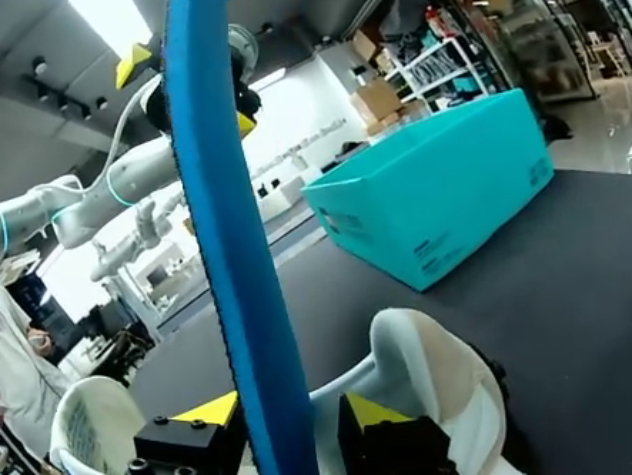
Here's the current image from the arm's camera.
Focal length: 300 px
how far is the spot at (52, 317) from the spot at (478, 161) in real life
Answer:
3.012 meters
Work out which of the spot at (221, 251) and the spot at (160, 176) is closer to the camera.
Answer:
The spot at (221, 251)
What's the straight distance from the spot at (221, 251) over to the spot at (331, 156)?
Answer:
4.838 meters
